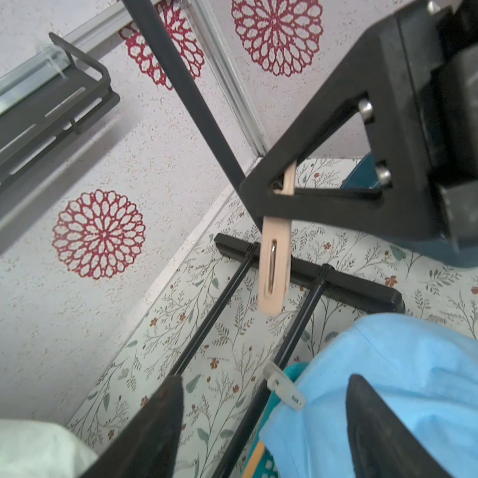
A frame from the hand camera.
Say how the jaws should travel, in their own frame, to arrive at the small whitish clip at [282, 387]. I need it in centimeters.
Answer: The gripper should go 1.0 cm right, 11.5 cm down and 8.3 cm forward.
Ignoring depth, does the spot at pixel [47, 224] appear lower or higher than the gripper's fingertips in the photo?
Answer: The spot at pixel [47, 224] is higher in the photo.
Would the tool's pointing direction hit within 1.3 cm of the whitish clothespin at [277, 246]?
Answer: No.
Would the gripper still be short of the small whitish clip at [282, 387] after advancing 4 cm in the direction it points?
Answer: Yes.
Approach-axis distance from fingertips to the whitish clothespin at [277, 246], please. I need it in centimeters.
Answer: 5.2 cm from the fingertips.
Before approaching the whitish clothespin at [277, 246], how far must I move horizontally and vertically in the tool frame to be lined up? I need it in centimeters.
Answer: To line the gripper up with the whitish clothespin at [277, 246] in its own frame, it should move 0.3 cm right and 2.5 cm up.
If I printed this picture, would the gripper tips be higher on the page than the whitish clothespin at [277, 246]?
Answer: No.
